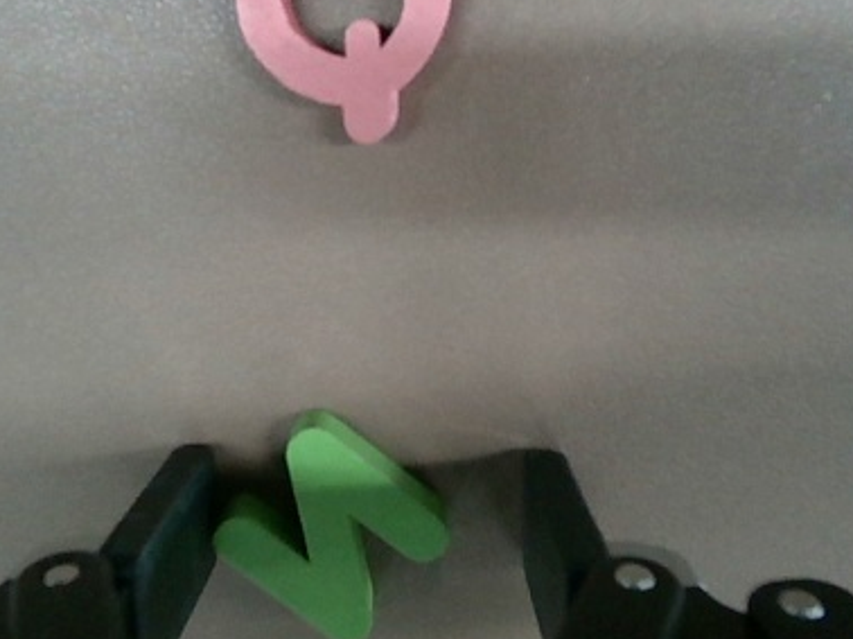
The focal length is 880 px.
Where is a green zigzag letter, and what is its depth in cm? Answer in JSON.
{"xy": [332, 531], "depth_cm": 14.6}
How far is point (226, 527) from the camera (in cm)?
14.6
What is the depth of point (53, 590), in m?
0.11
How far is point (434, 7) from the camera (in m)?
0.13
